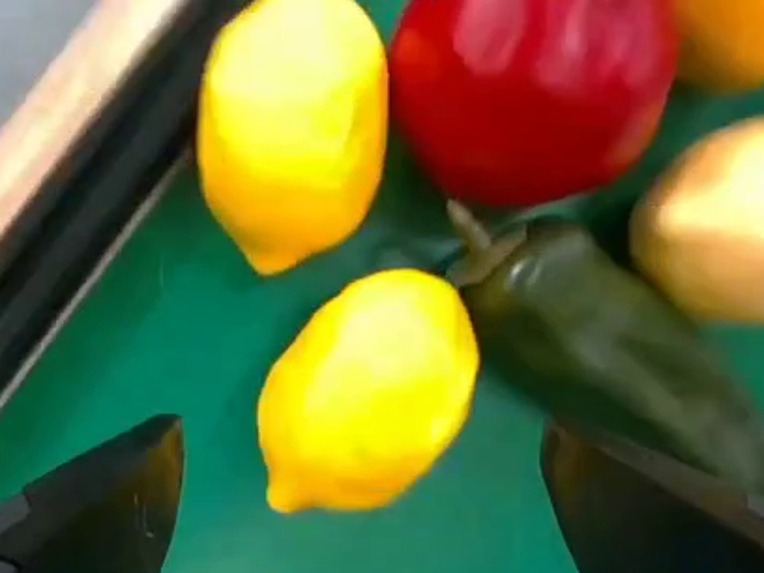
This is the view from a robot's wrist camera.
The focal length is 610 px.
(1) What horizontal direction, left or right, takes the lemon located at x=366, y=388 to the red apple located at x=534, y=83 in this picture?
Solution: right
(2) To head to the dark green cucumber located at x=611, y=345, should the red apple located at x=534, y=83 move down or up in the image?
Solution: down
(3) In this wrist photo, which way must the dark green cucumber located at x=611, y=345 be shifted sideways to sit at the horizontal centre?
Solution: left
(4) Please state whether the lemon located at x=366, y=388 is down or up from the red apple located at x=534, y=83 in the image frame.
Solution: down
